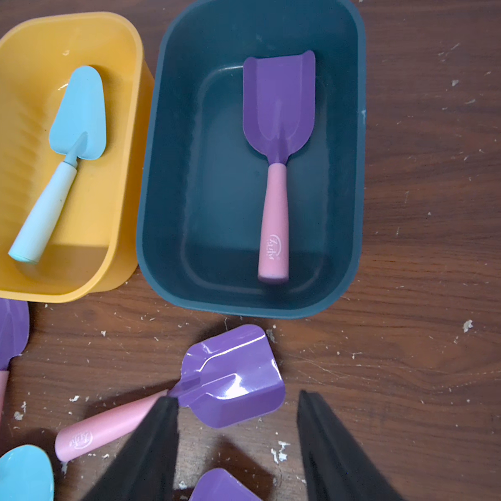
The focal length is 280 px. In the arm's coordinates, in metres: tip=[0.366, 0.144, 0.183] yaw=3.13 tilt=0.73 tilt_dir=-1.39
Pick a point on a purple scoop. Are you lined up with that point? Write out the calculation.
Purple scoop: pixel (231, 377)
Going straight down, the gripper lands at: (255, 363)
Error right in the image ~ -0.020 m
Error up in the image ~ -0.011 m
Image right, in the arm's axes = (cos(yaw), sin(yaw)) = (cos(3.13), sin(3.13)) = (-1.000, 0.012)
Image up, in the arm's axes = (-sin(yaw), cos(yaw)) = (-0.012, -1.000)
Move = error right * image right + error up * image up = -0.020 * (-1.000, 0.012) + (-0.011) * (-0.012, -1.000) = (0.020, 0.011) m
Target = tip + move = (0.366, 0.144) + (0.020, 0.011) = (0.386, 0.155) m
Length of the move = sqrt(0.020**2 + 0.011**2) = 0.023 m
Lined up (within 0.02 m)? 0.023 >= 0.02, so no
